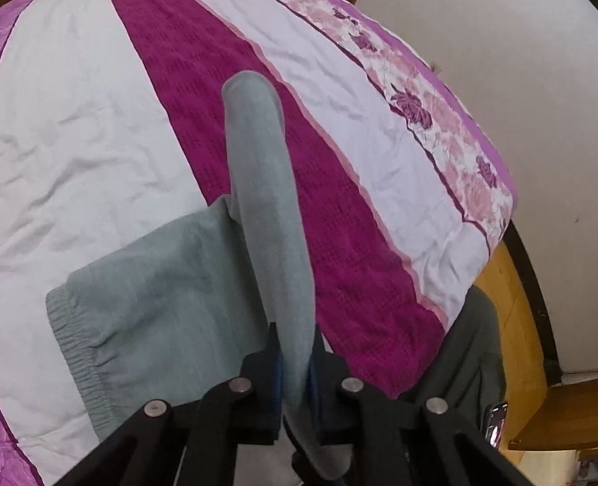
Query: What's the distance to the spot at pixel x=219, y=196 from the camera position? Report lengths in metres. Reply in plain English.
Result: The z-distance from the camera to the spot at pixel x=219, y=196 is 0.251 m.
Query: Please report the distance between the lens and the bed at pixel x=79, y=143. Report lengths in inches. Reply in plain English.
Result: The bed at pixel x=79, y=143 appears at a camera distance of 8.3 in.
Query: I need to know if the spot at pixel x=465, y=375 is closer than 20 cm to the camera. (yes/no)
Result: No
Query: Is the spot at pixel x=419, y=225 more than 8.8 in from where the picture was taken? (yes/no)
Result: Yes
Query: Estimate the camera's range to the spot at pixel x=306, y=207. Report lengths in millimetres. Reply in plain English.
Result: The distance from the camera to the spot at pixel x=306, y=207 is 282 mm.
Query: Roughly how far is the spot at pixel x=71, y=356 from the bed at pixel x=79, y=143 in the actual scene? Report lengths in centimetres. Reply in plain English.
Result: distance from the spot at pixel x=71, y=356 to the bed at pixel x=79, y=143 is roughly 21.9 cm
